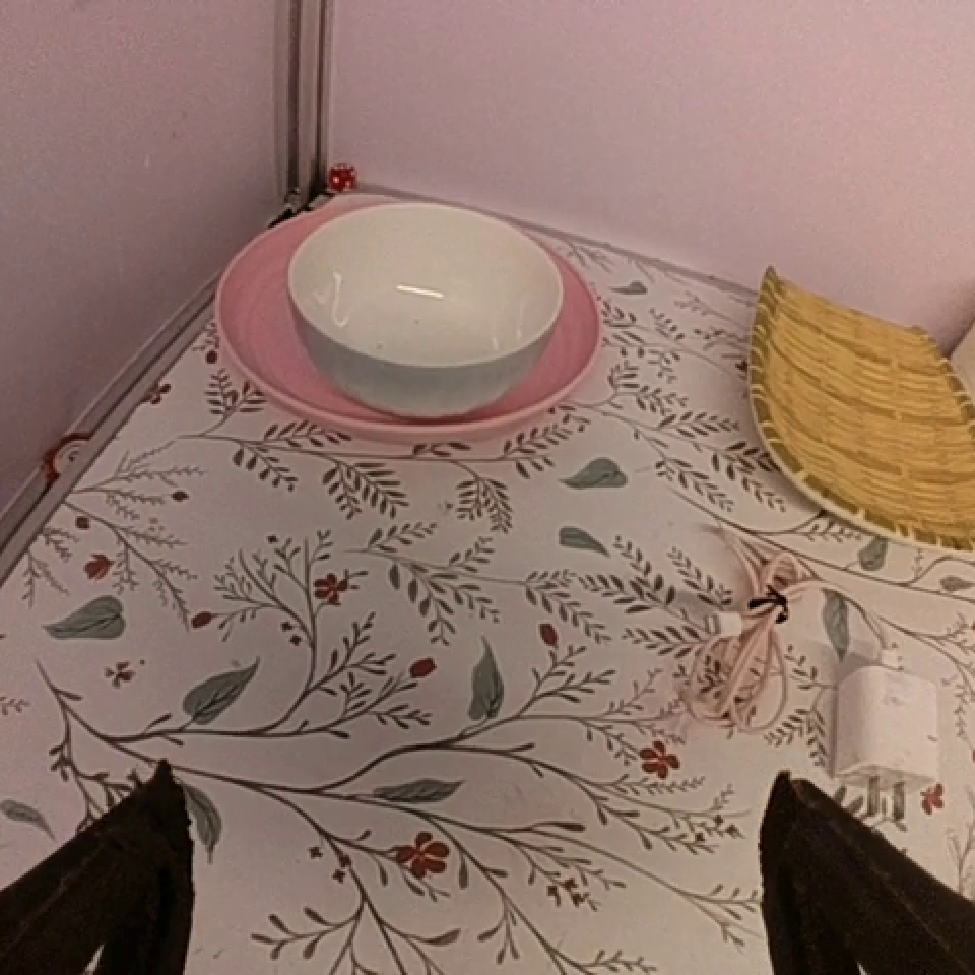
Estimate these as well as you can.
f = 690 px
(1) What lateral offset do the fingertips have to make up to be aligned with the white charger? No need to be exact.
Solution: 15 centimeters to the right.
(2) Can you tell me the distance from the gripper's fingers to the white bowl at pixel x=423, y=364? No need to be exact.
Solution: Roughly 18 centimeters.
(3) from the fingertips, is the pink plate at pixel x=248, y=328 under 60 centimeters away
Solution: Yep.
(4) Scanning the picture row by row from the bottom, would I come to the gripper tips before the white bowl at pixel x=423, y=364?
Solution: Yep.
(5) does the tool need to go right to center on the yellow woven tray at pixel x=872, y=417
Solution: Yep.
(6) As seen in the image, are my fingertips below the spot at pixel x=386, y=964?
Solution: Nope.
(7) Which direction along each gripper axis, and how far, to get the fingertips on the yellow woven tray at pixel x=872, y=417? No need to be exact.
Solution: 23 centimeters to the right, then 4 centimeters down, then 28 centimeters forward.
